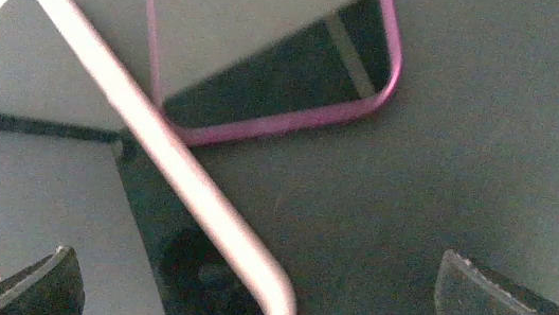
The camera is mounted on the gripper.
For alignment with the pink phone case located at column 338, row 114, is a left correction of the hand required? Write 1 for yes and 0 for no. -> 0
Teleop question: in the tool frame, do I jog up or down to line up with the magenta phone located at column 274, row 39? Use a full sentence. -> For pointing at the magenta phone located at column 274, row 39, the required vertical shift in the gripper frame is up.
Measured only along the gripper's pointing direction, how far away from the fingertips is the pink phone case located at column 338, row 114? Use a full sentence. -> The along-axis distance from the fingertips to the pink phone case located at column 338, row 114 works out to 30 millimetres.
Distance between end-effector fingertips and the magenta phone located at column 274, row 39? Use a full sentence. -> From the fingertips, the distance to the magenta phone located at column 274, row 39 comes to 63 millimetres.
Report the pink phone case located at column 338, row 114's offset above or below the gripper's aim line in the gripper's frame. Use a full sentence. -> In the gripper frame, the vertical correction needed to align with the pink phone case located at column 338, row 114 is 28 millimetres up.
